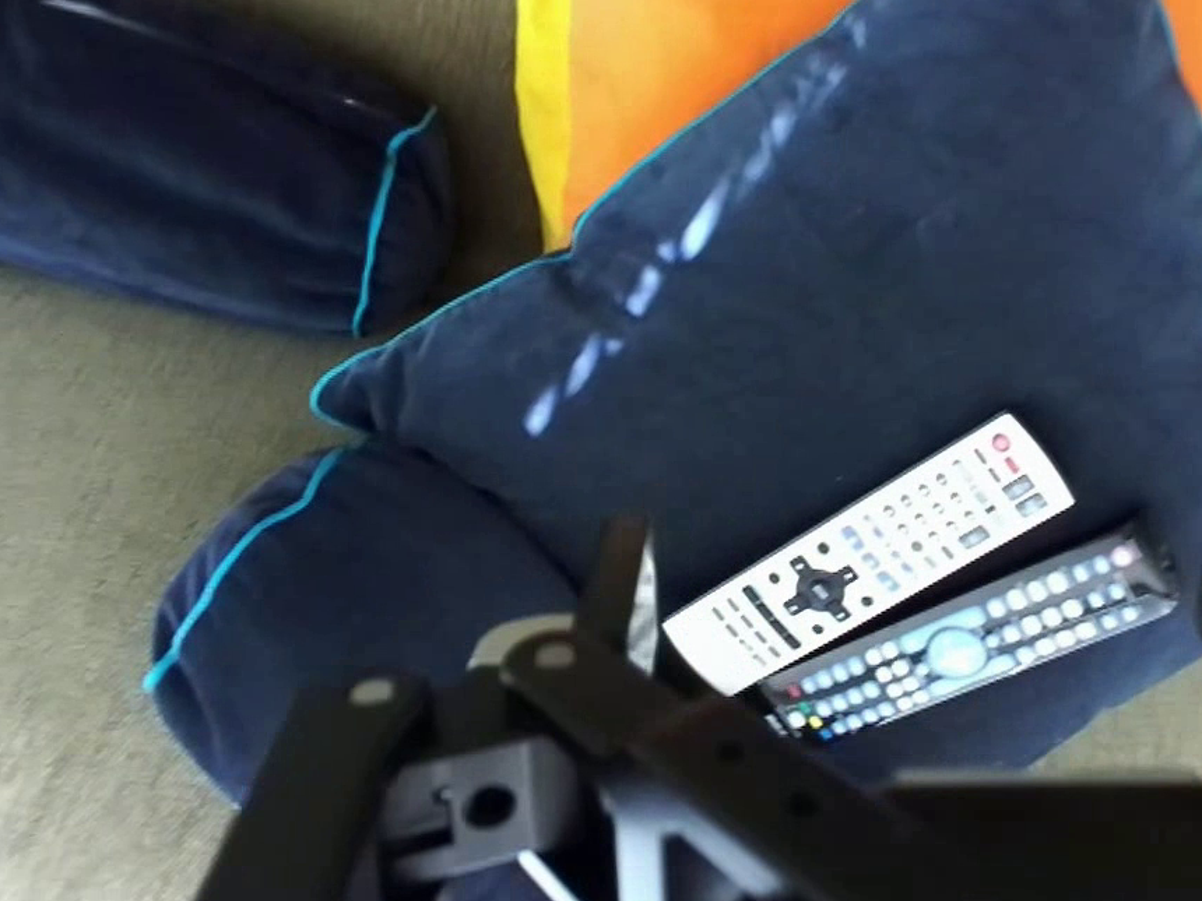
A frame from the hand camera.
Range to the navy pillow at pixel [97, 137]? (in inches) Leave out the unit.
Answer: 21.7
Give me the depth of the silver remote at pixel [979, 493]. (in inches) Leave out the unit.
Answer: 16.7
